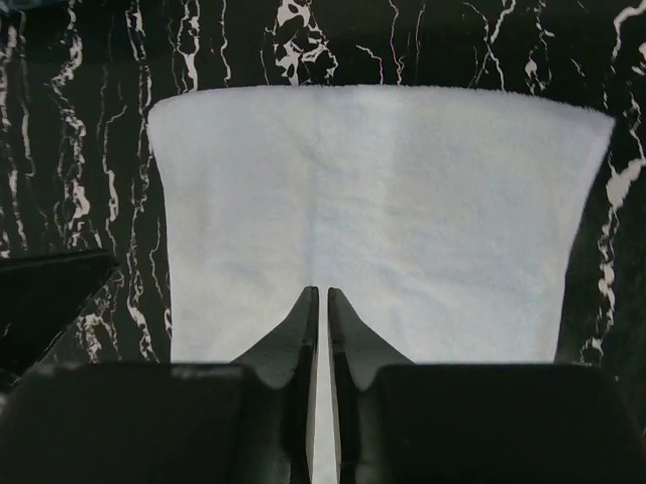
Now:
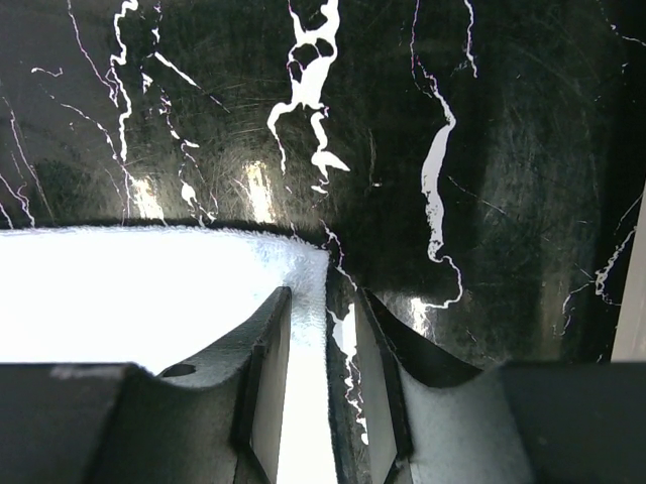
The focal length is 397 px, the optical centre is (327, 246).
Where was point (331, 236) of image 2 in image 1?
[634, 106]
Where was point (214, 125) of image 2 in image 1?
[573, 20]
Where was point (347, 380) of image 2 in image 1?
[605, 228]
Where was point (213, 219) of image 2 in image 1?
[543, 88]
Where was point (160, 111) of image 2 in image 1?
[535, 10]
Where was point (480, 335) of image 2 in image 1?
out of view
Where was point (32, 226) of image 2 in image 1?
[398, 84]
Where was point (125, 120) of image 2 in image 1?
[505, 14]
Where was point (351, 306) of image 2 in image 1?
[632, 163]
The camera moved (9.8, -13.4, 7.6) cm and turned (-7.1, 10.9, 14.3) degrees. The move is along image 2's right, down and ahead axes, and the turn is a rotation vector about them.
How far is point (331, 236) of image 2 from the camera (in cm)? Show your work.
In image 1: (634, 106)
Lens distortion: small
With the camera's turn undone = (634, 106) rotated by (7.1, -10.9, -14.3) degrees = (497, 7)
Disparity in y = 7 - 236 = -229 px
Pixels from centre = 7 - 246 = -239 px
Depth = (focal length * move down - pixels from centre * move ahead) / disparity = (397 * (-13.4) - (-239) * 7.6) / (-229) = (-5319.8 - (-1816.4)) / (-229) = -3503.4 / (-229) = 15.3 cm
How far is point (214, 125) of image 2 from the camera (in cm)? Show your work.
In image 1: (573, 20)
Lens distortion: small
With the camera's turn undone = (573, 20) rotated by (7.1, -10.9, -14.3) degrees = (428, -74)
Disparity in x = 428 - 214 = 214 px
Pixels from centre = 428 - 327 = 101 px
Depth = (focal length * move right - pixels from centre * move ahead) / disparity = (397 * 9.8 - 101 * 7.6) / 214 = (3890.6 - 767.6) / 214 = 3123 / 214 = 14.6 cm
